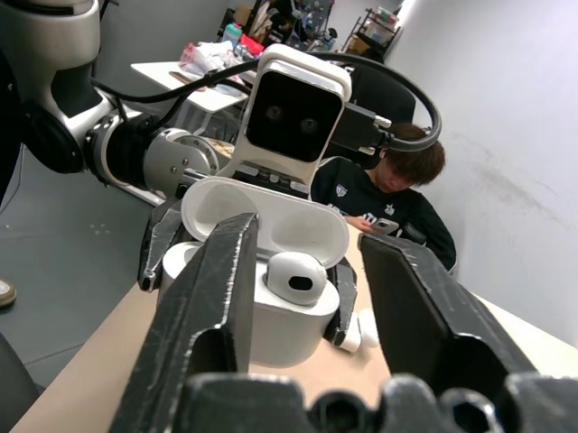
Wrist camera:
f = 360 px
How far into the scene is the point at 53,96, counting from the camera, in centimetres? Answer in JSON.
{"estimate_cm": 25.6}
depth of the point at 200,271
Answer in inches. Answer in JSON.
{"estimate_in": 2.6}
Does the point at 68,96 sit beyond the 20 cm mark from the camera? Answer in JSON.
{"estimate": true}
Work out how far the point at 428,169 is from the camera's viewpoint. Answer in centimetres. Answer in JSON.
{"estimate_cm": 109.0}
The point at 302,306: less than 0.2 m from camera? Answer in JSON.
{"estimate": true}
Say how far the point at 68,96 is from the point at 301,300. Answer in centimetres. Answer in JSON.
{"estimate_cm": 25.2}
